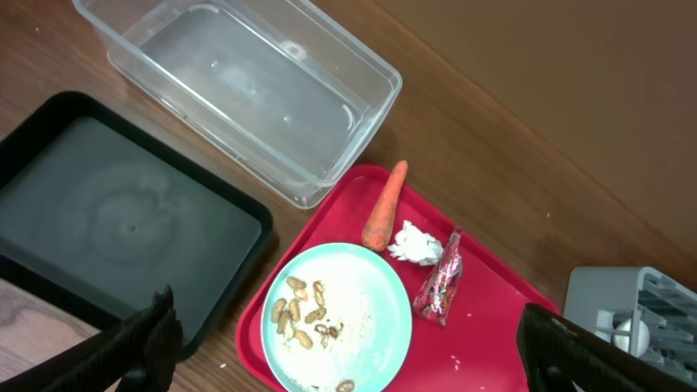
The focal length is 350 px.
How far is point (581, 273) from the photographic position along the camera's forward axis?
55.8 centimetres

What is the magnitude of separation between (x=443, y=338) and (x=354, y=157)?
10.83 inches

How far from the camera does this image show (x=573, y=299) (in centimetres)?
54.6

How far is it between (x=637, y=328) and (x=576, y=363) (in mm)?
523

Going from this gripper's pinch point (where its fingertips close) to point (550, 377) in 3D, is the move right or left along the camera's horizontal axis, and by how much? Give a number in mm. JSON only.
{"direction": "right", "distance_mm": 48}

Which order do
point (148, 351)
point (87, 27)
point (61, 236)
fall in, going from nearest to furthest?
point (148, 351) < point (61, 236) < point (87, 27)

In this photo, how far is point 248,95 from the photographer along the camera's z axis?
48.0 centimetres

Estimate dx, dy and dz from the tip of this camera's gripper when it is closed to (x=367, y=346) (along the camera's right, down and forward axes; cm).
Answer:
(2.3, 15.1, 33.8)

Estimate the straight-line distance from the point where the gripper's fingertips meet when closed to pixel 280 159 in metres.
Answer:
0.29

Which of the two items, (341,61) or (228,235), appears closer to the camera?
(228,235)

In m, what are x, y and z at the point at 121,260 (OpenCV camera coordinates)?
(-0.247, 0.069, 0.379)

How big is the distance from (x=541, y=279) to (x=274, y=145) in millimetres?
456

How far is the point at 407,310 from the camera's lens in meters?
0.45

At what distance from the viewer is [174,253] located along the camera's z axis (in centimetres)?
39.7

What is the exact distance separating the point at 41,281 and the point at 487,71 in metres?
0.66

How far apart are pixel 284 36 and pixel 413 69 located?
21.6cm

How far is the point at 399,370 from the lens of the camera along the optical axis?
0.44m

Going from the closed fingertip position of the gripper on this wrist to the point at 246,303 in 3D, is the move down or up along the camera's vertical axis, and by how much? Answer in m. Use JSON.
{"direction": "down", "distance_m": 0.090}

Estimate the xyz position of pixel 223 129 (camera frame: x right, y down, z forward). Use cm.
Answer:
(-14.1, -7.6, 39.6)

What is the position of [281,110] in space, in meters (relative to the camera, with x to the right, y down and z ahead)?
(-0.094, -0.120, 0.488)

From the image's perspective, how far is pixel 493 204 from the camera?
56.3cm

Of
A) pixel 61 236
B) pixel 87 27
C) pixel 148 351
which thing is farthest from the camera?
pixel 87 27

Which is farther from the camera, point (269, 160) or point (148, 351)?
point (269, 160)

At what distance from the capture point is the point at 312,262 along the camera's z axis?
17.10 inches

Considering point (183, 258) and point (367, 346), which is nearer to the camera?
point (183, 258)

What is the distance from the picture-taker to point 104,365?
68 mm

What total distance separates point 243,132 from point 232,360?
0.25m
